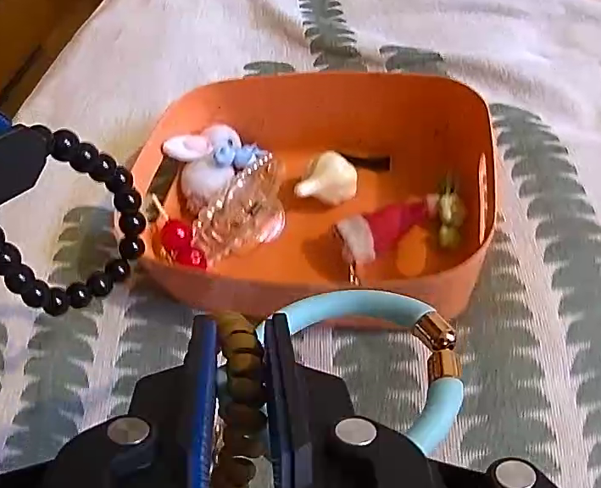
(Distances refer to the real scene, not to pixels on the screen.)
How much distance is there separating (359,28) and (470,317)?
304mm

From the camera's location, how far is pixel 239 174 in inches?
13.06

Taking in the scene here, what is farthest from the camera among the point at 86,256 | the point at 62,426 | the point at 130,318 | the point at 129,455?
the point at 86,256

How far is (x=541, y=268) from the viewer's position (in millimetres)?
275

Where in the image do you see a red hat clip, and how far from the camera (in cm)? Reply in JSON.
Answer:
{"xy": [381, 225], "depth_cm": 29.9}

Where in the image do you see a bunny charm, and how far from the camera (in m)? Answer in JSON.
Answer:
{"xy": [208, 156], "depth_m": 0.330}

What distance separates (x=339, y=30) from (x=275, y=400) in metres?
0.414

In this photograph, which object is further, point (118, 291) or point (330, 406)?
point (118, 291)

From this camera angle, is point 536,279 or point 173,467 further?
point 536,279

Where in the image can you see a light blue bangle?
[431,342]

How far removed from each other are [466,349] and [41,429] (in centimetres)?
24.1

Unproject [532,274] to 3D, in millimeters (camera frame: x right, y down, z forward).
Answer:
(131, 19, 274)

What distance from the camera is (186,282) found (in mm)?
271

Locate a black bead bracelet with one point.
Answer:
[77,232]

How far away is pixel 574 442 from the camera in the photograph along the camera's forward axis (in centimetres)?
22.3

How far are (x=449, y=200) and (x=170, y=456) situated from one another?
0.261 metres

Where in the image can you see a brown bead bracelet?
[242,402]

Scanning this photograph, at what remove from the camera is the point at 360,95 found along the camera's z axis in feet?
1.064

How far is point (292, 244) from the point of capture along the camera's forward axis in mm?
324

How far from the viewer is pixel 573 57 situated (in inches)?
15.36

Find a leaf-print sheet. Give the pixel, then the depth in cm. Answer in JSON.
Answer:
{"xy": [584, 37], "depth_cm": 40.6}

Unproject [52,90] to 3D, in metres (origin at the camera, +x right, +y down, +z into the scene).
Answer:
(-0.250, -0.154, 0.472)

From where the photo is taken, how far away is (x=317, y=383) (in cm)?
9.8
